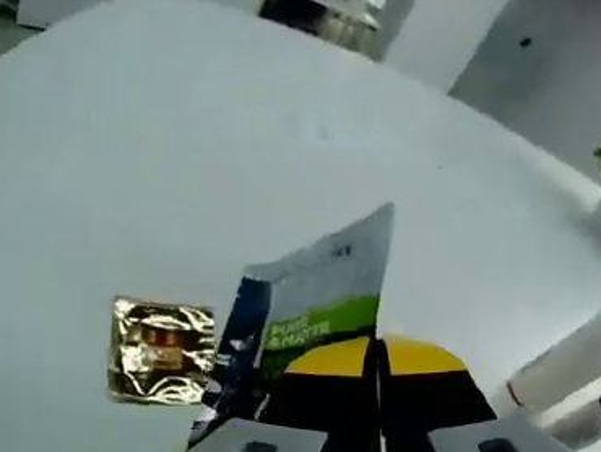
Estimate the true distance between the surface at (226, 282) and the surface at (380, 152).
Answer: around 315 mm
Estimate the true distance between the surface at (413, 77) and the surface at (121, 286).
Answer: around 2770 mm
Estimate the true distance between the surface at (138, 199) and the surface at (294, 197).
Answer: around 142 mm
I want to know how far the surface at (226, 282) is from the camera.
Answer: around 228 mm
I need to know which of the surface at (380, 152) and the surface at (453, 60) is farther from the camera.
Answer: the surface at (453, 60)
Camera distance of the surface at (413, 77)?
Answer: around 2467 mm
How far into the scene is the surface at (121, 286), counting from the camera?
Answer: around 194 mm
